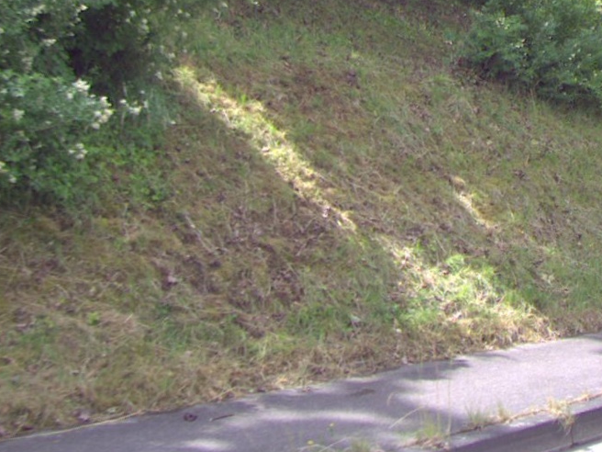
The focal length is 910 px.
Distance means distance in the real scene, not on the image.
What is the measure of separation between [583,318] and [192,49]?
4108 millimetres

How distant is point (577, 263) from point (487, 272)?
4.33ft

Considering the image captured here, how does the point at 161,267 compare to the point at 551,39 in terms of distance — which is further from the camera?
the point at 551,39

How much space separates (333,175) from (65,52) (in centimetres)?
272

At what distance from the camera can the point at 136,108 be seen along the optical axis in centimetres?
736

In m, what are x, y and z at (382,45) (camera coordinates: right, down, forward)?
(1.19, -2.51, 13.02)

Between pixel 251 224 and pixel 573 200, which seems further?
pixel 573 200

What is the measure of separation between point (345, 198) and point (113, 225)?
249 centimetres

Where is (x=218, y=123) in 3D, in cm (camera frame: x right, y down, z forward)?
(-75, -91, 840)

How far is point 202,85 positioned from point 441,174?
263 centimetres

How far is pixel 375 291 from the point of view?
704 cm

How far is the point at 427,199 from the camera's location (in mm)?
8921

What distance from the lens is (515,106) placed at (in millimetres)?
11803

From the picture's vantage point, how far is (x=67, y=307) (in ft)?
18.9

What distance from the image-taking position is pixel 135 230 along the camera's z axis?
6640 mm

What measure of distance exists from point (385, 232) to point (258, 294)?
5.66 feet

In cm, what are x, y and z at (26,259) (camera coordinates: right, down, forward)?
(-177, 20, 602)

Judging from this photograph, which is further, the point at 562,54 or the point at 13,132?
the point at 562,54

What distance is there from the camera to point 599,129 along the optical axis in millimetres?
12330

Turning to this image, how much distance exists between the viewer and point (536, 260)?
8687mm

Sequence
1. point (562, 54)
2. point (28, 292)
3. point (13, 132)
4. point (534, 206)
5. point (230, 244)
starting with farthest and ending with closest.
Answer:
point (562, 54), point (534, 206), point (230, 244), point (13, 132), point (28, 292)

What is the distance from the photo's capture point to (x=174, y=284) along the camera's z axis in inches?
253

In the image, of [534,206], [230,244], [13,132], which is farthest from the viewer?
[534,206]
